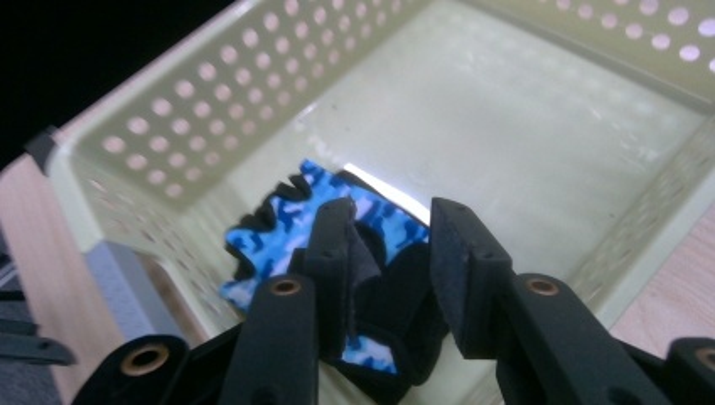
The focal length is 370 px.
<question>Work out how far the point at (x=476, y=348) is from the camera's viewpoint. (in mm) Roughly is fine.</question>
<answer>77 millimetres</answer>
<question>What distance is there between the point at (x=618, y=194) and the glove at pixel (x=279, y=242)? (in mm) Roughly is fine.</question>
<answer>178 millimetres</answer>
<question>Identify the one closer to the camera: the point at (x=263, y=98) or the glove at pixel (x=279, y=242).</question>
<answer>the glove at pixel (x=279, y=242)</answer>
